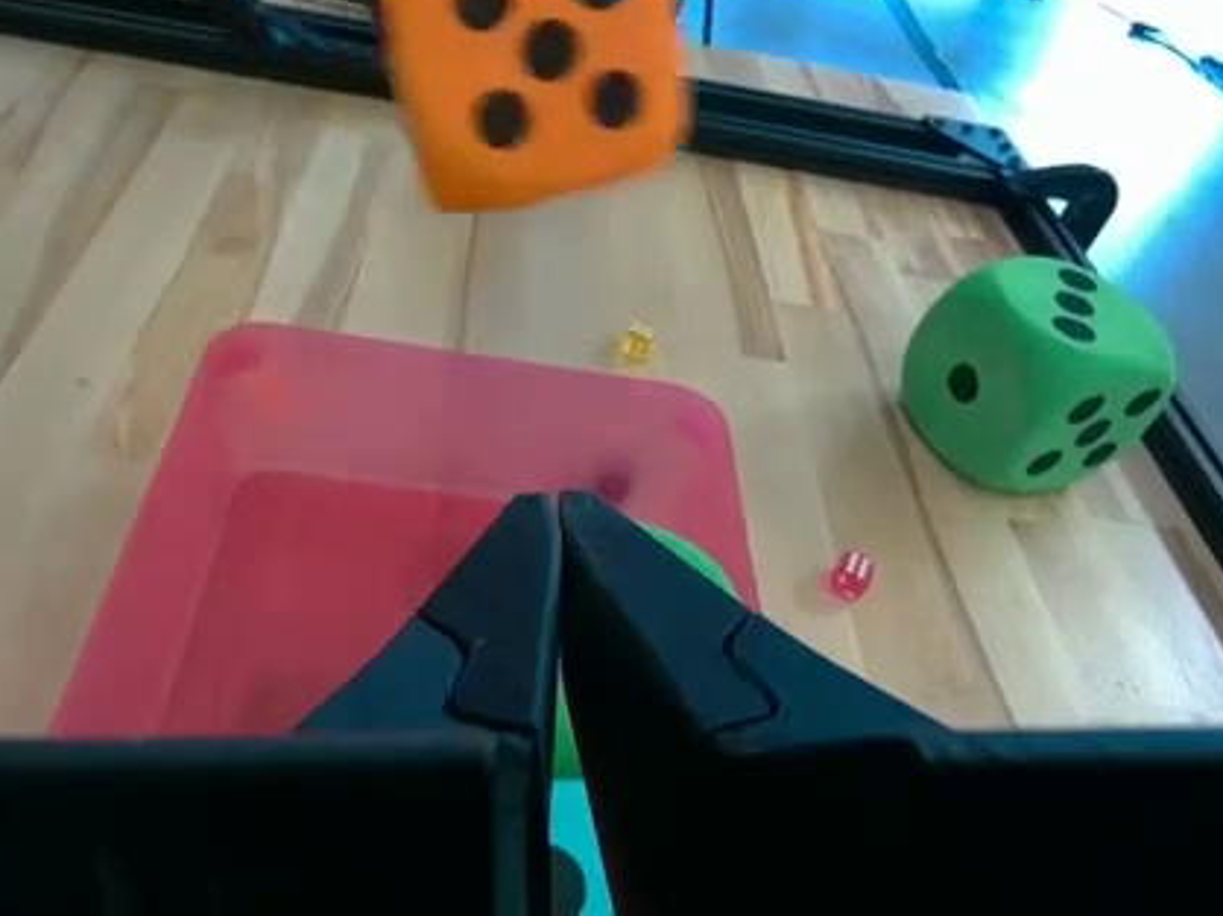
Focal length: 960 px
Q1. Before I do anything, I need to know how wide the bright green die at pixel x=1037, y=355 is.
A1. 10.4 cm.

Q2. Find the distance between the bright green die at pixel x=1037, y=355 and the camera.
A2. 39.2 cm.

